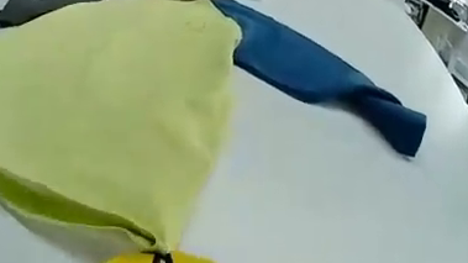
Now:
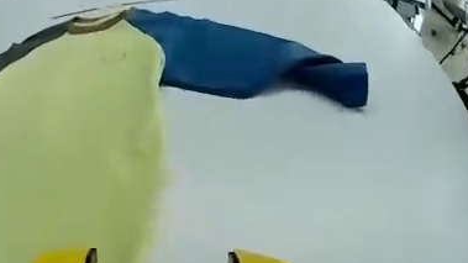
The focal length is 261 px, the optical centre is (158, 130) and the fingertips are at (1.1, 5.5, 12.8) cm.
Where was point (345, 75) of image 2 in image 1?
[404, 118]
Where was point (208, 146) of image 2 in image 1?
[263, 135]
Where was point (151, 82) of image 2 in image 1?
[224, 57]
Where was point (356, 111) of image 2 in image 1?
[403, 158]
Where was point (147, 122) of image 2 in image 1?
[213, 92]
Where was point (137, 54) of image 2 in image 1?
[215, 30]
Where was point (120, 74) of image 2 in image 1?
[193, 42]
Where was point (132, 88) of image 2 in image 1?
[204, 57]
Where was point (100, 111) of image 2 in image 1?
[163, 68]
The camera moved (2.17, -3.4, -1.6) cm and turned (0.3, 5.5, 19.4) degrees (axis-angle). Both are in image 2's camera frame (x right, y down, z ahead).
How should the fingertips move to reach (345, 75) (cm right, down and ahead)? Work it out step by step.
Match in image 1: (404, 118)
Lens distortion: too large to triangulate
Estimated depth ≈ 19.6 cm
Right of the camera ≈ 17.7 cm
Down from the camera ≈ -5.3 cm
Offset = (right, down, depth) - fingertips = (17.7, -5.3, 19.6) - (1.1, 5.5, 12.8) = (16.6, -10.8, 6.8) cm
If I closed now, would that point be between the fingertips? no
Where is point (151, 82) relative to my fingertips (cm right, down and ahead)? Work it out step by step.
Match in image 1: (224, 57)
Lens distortion: too large to triangulate
Estimated depth ≈ 26.0 cm
Right of the camera = (x - centre x) × depth / focal length = (151 - 158) × 26.0 / 261 = -0.7 cm
Down from the camera = (y - centre y) × depth / focal length = (82 - 130) × 26.0 / 261 = -4.8 cm
Offset = (right, down, depth) - fingertips = (-0.7, -4.8, 26.0) - (1.1, 5.5, 12.8) = (-1.8, -10.3, 13.2) cm
If I closed now, would that point be between the fingertips? no
